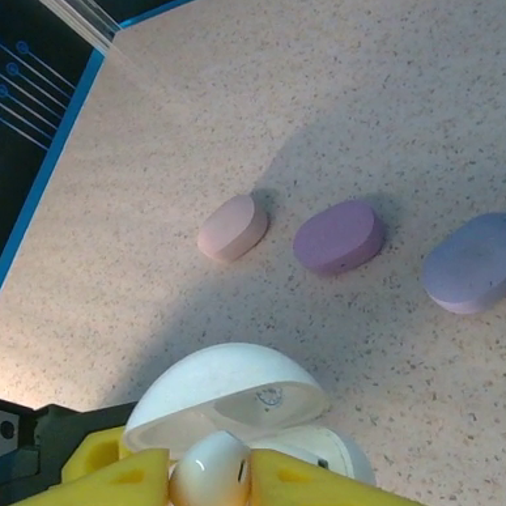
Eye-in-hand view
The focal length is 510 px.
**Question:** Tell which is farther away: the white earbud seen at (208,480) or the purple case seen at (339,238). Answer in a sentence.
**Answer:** The more distant is the purple case.

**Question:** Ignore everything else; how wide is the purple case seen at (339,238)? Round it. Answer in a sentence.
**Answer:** I'd estimate 0.06 m.

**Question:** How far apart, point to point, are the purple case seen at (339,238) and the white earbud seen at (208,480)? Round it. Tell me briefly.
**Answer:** Roughly 0.27 m in a straight line.

